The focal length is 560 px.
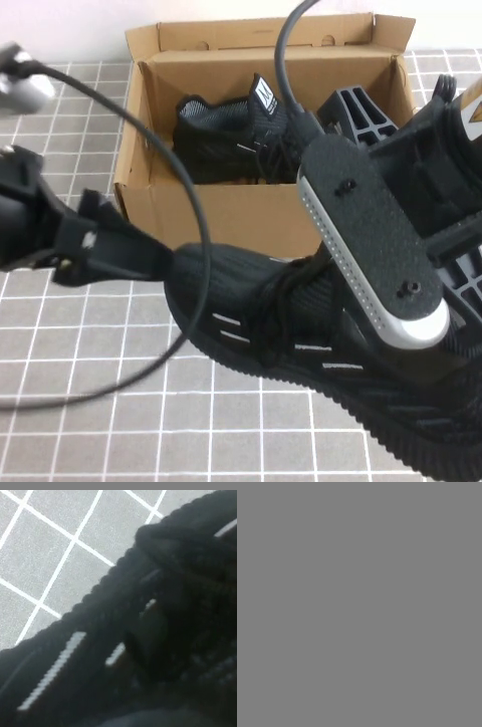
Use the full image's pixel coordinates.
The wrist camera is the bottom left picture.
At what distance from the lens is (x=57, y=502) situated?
0.36 metres

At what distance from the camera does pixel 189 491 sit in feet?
1.34

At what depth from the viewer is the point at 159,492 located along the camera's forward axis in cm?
39.7

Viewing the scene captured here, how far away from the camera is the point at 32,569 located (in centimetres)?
35.7

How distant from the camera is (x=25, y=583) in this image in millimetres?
355

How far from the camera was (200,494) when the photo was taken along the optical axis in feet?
1.35

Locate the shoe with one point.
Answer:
[90,652]

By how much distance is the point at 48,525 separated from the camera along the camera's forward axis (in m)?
0.36

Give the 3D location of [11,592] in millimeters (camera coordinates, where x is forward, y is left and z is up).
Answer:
(351, 67, 10)

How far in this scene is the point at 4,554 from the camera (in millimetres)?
350
